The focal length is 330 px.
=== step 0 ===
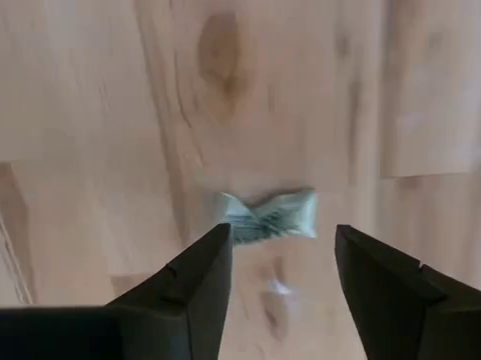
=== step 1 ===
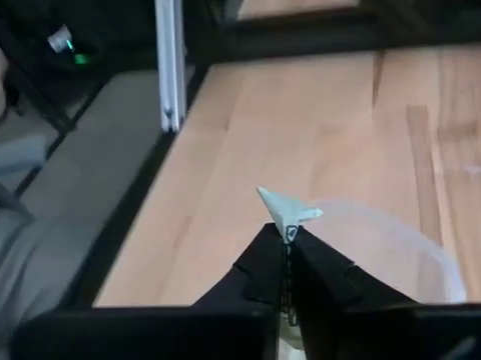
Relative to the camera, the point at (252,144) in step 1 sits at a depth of 0.30 m.
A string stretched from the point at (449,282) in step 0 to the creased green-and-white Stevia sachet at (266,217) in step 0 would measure 0.09 m.
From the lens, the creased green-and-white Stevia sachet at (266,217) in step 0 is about 0.15 m away.
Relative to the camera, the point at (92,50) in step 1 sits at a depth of 0.48 m.
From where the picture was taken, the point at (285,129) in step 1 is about 0.30 m away.
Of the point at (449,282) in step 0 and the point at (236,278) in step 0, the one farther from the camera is the point at (236,278) in step 0.
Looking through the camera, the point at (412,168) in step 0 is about 0.14 m away.
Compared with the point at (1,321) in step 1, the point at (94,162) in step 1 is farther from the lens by 0.87 m.
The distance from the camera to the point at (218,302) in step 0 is 0.08 m.
